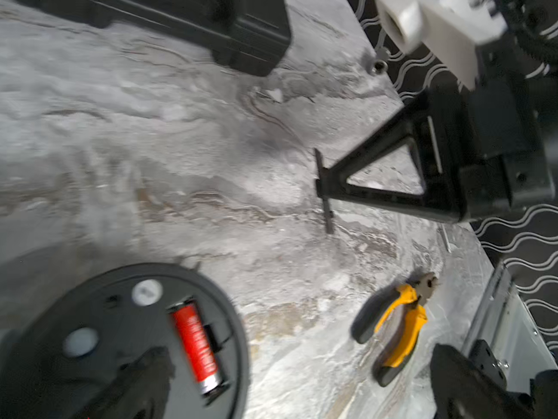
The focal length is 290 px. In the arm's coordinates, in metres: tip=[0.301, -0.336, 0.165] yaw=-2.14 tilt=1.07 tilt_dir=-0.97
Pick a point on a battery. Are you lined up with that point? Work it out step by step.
Battery: pixel (198, 343)
Going straight down, the gripper lands at: (203, 362)
Gap right in the image ≈ -0.005 m
Gap up in the image ≈ 0.010 m
Image right, in the arm's axes = (cos(yaw), sin(yaw)) = (cos(-2.14), sin(-2.14)) = (-0.539, -0.842)
Image up, in the arm's axes = (-sin(yaw), cos(yaw)) = (0.842, -0.539)
Move = gap right × image right + gap up × image up = -0.005 × (-0.539, -0.842) + 0.010 × (0.842, -0.539) = (0.011, -0.001) m
New position = tip + move = (0.301, -0.336) + (0.011, -0.001) = (0.312, -0.337) m
Length of the move = √(0.011² + (-0.001)²) = 0.011 m
Lined up (within 0.02 m)? 0.011 < 0.02, so yes
